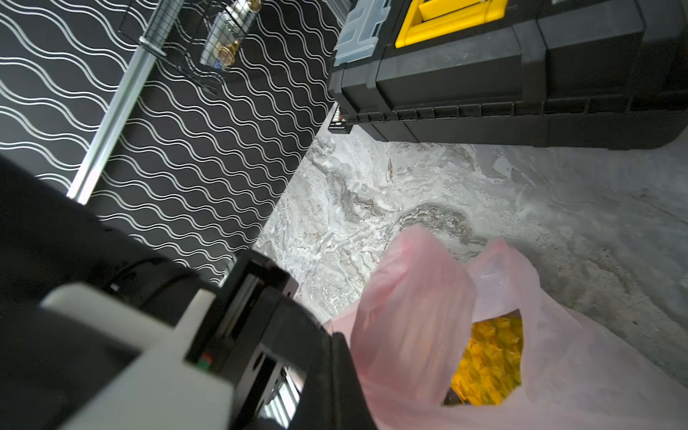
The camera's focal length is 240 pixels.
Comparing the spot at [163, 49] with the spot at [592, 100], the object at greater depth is the spot at [163, 49].
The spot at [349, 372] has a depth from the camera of 7 cm.
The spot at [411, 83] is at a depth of 31 cm.
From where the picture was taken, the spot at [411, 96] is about 33 cm away.
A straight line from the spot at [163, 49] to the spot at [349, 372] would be 63 cm long.
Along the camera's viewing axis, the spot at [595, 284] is 26 cm out.
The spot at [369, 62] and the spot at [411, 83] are 7 cm apart.
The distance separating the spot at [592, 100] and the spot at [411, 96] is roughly 18 cm.
